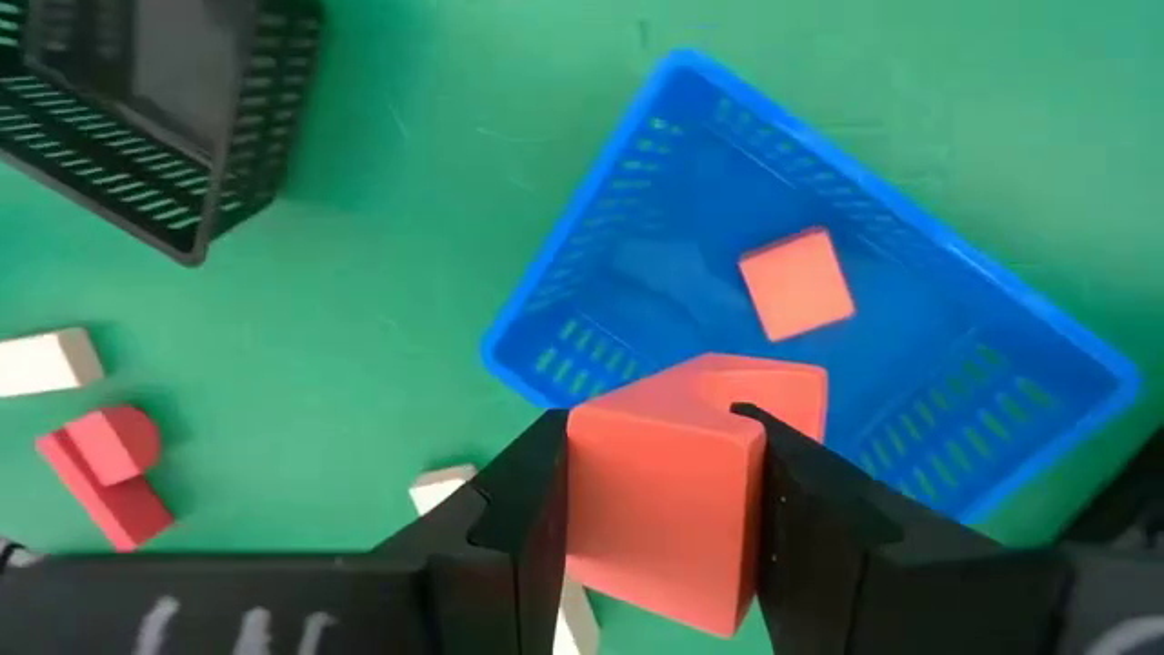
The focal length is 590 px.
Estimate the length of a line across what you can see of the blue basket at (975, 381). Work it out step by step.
True size ≈ 15.4 cm
Edge pixels: (575, 197), (1003, 496)
Size in pixels = √((1003 − 575)² + (496 − 197)²) = 522 px
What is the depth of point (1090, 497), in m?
0.224
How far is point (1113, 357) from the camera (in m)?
0.146
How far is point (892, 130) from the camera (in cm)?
19.7
